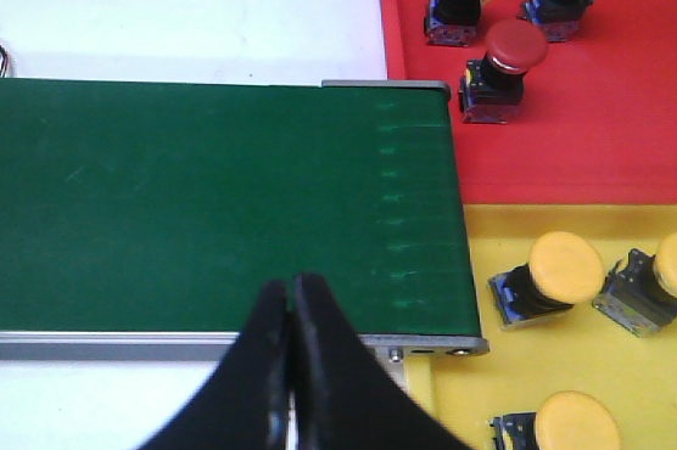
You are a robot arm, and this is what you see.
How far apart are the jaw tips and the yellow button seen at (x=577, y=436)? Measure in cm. roughly 21.7 centimeters
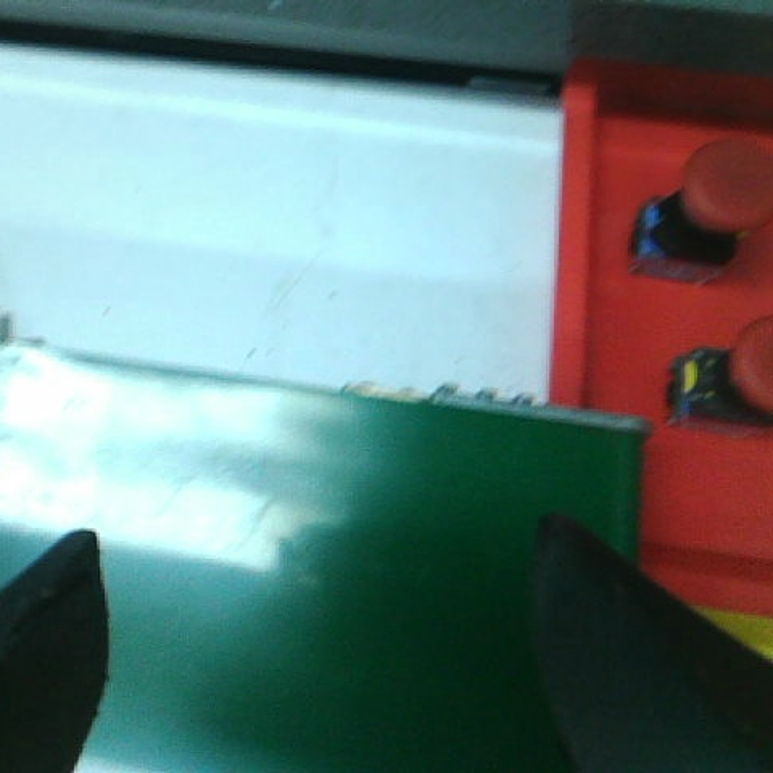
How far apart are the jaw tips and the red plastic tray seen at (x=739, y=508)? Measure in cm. roughly 29.3 centimeters
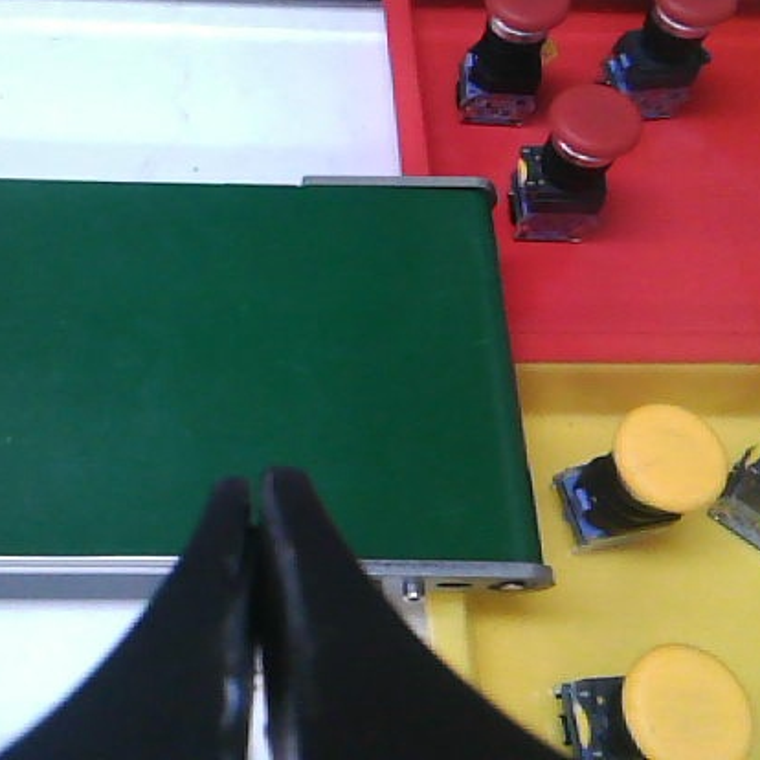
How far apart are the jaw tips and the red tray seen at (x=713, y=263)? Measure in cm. roughly 38.3 centimeters
